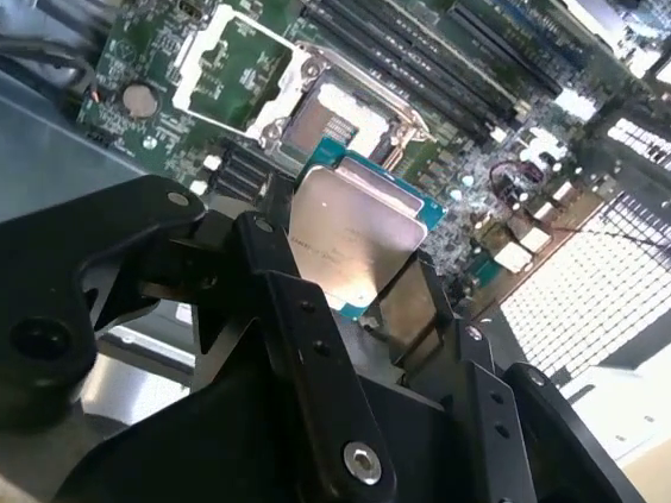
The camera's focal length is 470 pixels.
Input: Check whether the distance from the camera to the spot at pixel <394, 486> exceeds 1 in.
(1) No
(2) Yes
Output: 2
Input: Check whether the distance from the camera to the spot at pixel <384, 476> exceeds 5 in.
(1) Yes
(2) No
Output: 2
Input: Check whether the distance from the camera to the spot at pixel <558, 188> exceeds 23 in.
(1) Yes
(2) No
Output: 2
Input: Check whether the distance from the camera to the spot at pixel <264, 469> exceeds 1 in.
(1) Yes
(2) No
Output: 1
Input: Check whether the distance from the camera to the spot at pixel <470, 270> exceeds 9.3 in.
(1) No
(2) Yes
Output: 2
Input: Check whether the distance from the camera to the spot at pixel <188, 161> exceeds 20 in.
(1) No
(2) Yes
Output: 1
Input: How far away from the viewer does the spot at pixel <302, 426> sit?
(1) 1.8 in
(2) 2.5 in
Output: 2
